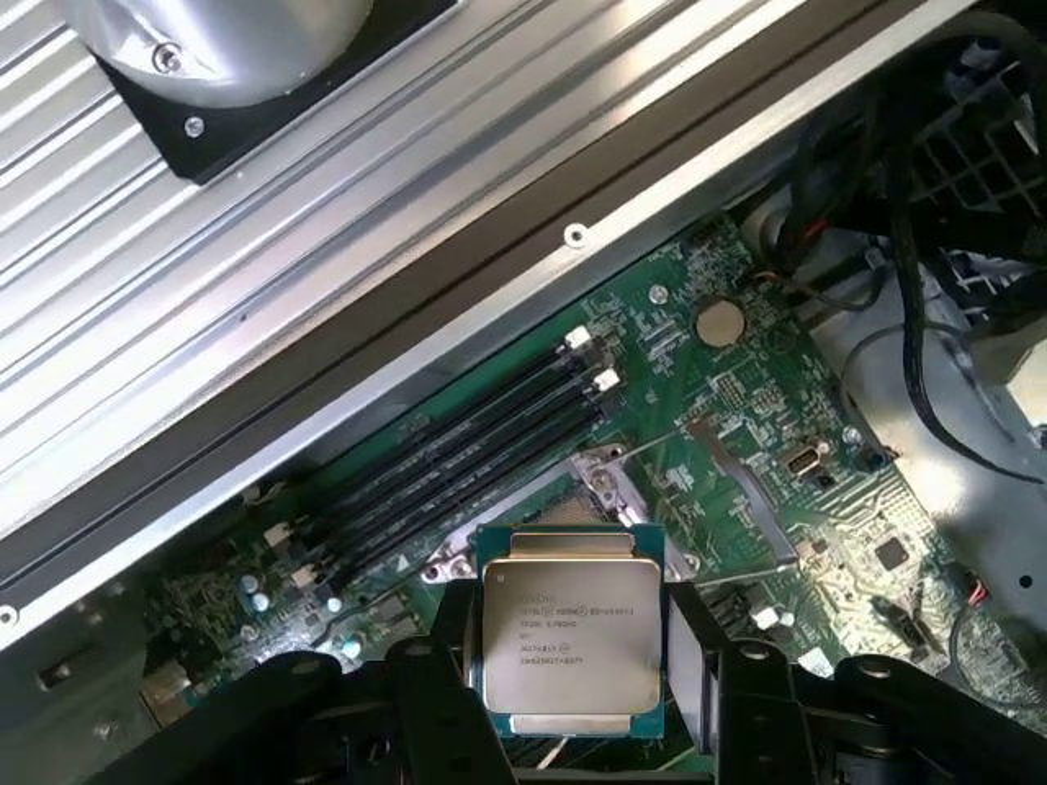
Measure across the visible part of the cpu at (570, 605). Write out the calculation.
Real size ≈ 4.2 cm
Opposite edges: (570, 529), (570, 735)
Size in the image = 735 − 529 = 206 px
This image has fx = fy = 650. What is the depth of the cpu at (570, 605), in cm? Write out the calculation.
Depth = focal length × real size ÷ size in the image = 650 × 4.2 ÷ 206 = 13.3 cm
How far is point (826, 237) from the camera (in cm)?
29.2
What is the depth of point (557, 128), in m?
0.300
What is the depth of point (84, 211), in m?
0.312
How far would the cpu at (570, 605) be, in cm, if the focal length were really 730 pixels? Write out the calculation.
Depth = focal length × real size ÷ size in the image = 730 × 4.2 ÷ 206 = 14.9 cm
